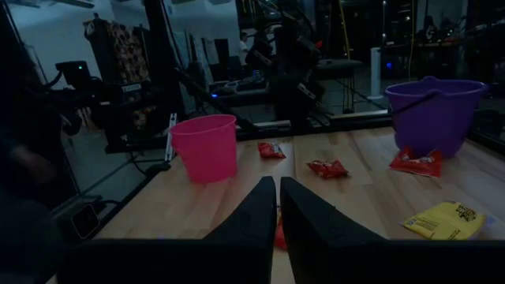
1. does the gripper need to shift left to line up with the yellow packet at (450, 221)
no
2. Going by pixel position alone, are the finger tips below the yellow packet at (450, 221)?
no
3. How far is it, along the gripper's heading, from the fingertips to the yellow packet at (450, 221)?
16.5 cm
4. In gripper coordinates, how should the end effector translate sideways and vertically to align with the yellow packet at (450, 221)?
right 23.1 cm, down 14.5 cm
